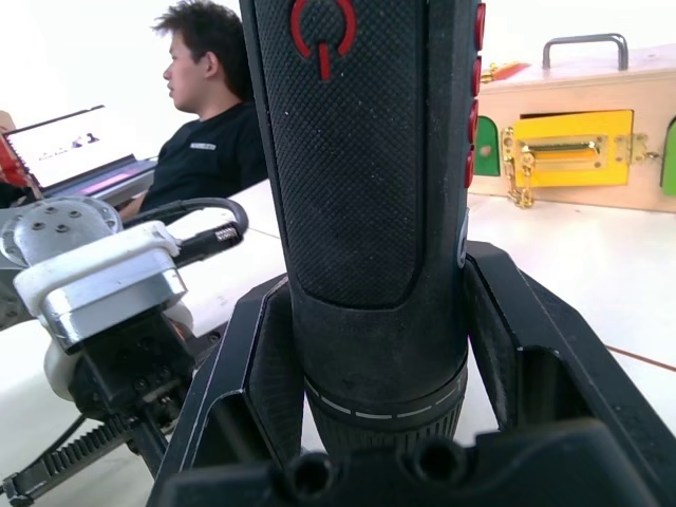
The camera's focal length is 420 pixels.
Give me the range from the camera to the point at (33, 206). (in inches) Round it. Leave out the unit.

8

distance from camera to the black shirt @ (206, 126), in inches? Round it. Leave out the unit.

38

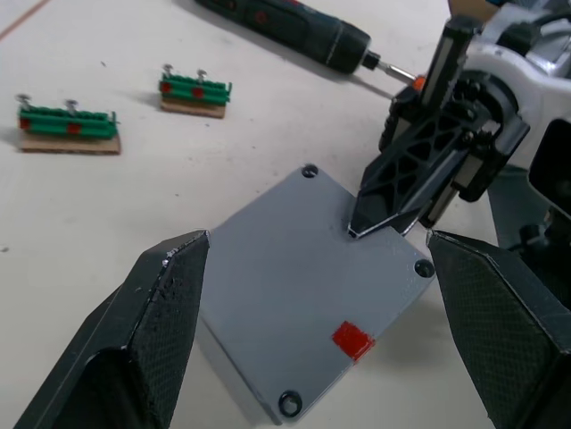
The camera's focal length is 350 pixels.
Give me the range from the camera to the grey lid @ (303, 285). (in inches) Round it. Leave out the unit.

5

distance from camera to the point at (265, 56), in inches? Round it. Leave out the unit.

12

